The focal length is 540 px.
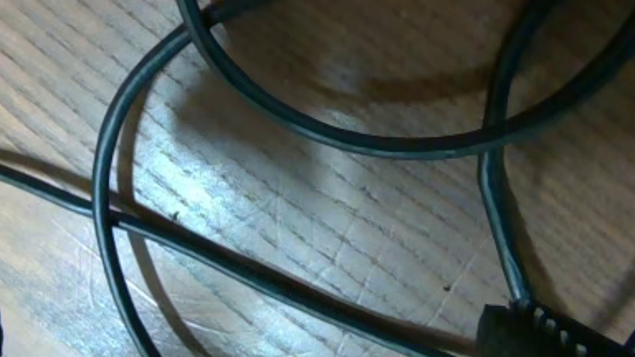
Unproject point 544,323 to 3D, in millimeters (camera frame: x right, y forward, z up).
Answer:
(34, 89, -22)

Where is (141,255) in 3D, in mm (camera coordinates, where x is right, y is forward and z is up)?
(-51, 151, -22)

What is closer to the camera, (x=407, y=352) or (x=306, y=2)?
(x=306, y=2)

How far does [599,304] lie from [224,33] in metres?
0.11

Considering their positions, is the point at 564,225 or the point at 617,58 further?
the point at 564,225

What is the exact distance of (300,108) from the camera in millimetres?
130

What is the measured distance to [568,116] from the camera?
124mm

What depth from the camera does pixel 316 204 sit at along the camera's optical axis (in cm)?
13.8

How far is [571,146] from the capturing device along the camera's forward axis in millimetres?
126

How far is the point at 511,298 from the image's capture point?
14.1 cm

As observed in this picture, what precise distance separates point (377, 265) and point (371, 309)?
0.044 ft

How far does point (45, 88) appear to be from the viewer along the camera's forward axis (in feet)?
0.45

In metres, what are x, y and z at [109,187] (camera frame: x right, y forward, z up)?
(-0.058, 0.144, -0.003)

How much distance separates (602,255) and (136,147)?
0.381ft

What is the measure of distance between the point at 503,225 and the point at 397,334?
0.04m

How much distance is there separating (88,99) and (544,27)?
0.361 ft

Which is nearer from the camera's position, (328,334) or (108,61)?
(108,61)

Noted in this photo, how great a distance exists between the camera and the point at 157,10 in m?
0.12

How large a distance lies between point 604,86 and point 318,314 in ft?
0.28

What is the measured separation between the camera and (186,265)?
0.492ft

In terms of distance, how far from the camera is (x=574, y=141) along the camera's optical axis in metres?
0.12
